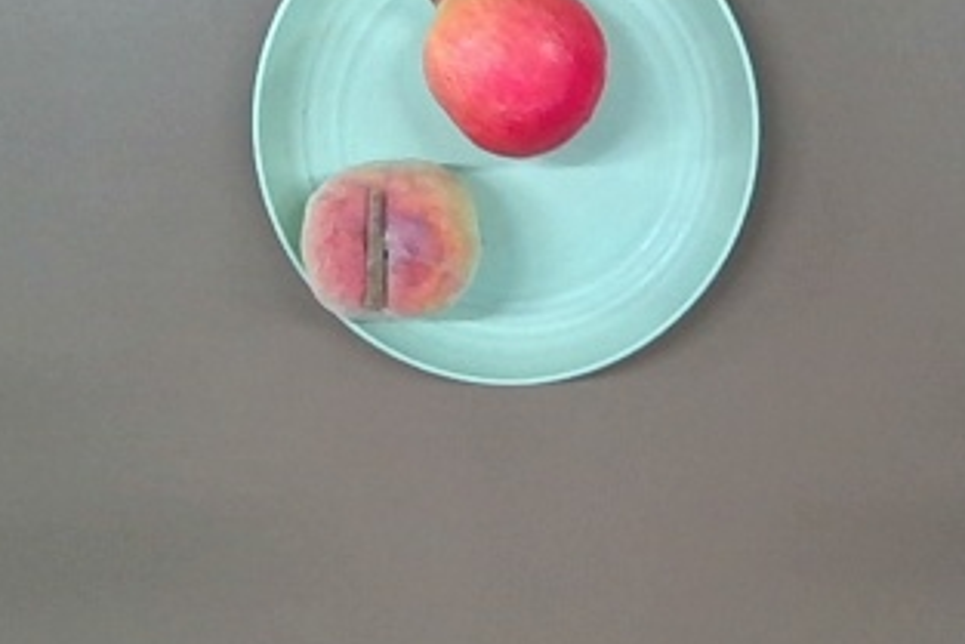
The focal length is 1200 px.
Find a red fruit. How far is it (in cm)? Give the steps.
Position in the image: (513, 60)
Edge pixels: (423, 60), (605, 60)
Size in pixels = 605 − 423 = 182 px
Actual size ≈ 7.5 cm
Distance from the camera = focal length × actual size / size in pixels = 1200 × 7.5 / 182 = 49.5 cm
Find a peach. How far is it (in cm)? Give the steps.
Position in the image: (390, 226)
Edge pixels: (303, 244), (476, 234)
Size in pixels = √((476 − 303)² + (244 − 234)²) = 173 px
Actual size ≈ 7.3 cm
Distance from the camera = focal length × actual size / size in pixels = 1200 × 7.3 / 173 = 50.6 cm
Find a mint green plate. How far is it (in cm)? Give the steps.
Position in the image: (608, 229)
Edge pixels: (254, 127), (756, 127)
Size in pixels = 756 − 254 = 502 px
Actual size ≈ 22.6 cm
Distance from the camera = focal length × actual size / size in pixels = 1200 × 22.6 / 502 = 54.0 cm
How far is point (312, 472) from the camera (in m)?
0.594
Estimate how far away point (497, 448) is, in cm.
58.2
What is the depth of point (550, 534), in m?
0.589
